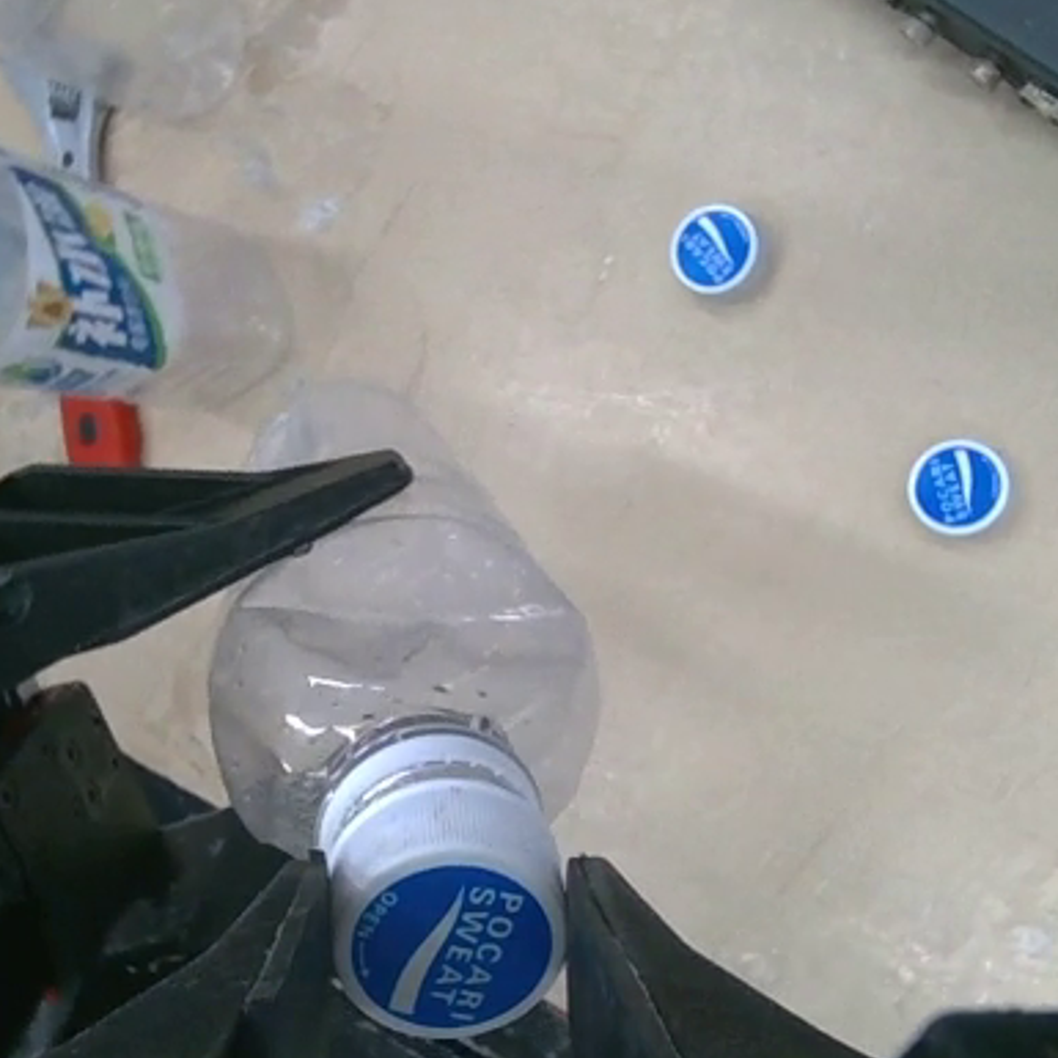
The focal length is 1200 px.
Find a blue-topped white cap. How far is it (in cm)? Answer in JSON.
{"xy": [718, 245], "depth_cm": 38.8}
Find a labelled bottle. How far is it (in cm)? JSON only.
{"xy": [31, 284], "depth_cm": 36.0}
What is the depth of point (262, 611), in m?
0.20
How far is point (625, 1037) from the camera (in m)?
0.09
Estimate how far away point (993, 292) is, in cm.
36.6
